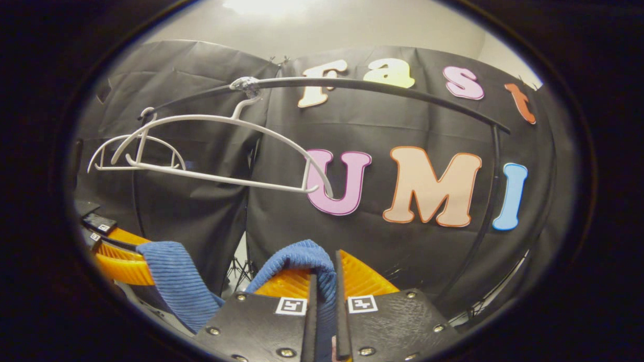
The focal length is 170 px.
Question: Under 100 millimeters from the camera, the rail at (386, 88)? Yes or no?
Answer: no

Question: Measure pixel (435, 131) to the blue cloth at (302, 259), straight line.
Answer: 627 millimeters

Question: Kindly provide the distance between pixel (331, 277) and the rail at (386, 88).
Answer: 259 millimeters

Question: Determine whether pixel (331, 277) or pixel (435, 131) is closer to the camera.
Answer: pixel (331, 277)

Question: Distance from pixel (419, 93) to pixel (274, 294)?
Answer: 301 millimeters

Question: Could you estimate how far the blue cloth at (302, 259) is from the camera?
Answer: 106 millimeters

